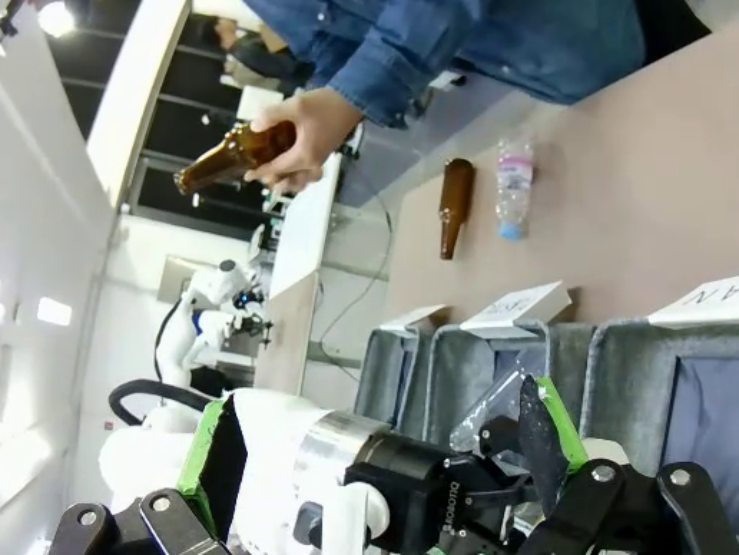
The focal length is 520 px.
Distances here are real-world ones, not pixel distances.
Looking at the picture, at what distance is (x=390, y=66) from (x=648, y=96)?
0.332m

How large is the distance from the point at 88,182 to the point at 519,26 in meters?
4.433

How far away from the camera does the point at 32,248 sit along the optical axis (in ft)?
10.080

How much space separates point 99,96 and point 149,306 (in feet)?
7.497

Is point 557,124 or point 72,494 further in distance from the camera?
point 72,494

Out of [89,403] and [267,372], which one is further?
[89,403]

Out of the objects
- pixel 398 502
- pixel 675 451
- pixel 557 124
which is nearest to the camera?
pixel 398 502

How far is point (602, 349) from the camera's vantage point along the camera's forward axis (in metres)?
0.464

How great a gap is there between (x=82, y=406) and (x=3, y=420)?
7.139ft

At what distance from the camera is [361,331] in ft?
8.920

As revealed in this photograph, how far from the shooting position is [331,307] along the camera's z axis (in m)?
2.727

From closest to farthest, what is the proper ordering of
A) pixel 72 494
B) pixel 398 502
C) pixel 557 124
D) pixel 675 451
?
pixel 398 502 < pixel 675 451 < pixel 557 124 < pixel 72 494

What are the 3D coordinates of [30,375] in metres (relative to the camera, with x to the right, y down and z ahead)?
(-2.504, 0.722, 3.252)

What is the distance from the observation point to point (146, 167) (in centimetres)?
538.9

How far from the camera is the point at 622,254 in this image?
578 mm

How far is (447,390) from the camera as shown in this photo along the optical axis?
784mm

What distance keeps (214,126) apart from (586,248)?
555.6cm

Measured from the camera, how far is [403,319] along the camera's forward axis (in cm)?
99.2

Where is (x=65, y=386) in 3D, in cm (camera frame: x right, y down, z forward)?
(-275.6, 98.9, 410.9)

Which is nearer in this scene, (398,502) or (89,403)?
(398,502)

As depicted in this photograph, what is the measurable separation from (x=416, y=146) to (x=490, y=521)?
3657 millimetres

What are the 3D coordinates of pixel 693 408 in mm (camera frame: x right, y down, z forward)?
(318, 127, 431)

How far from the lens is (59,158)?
330.4 cm
